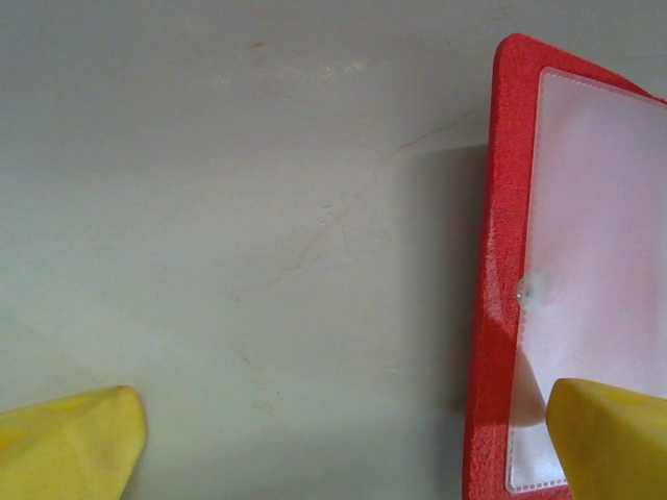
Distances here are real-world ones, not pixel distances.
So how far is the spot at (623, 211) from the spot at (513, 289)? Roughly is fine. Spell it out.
four centimetres

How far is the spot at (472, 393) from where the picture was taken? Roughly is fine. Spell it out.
nine centimetres

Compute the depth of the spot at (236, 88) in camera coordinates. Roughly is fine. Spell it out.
ten centimetres

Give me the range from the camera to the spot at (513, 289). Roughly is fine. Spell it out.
nine centimetres

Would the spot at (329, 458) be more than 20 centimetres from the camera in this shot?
no

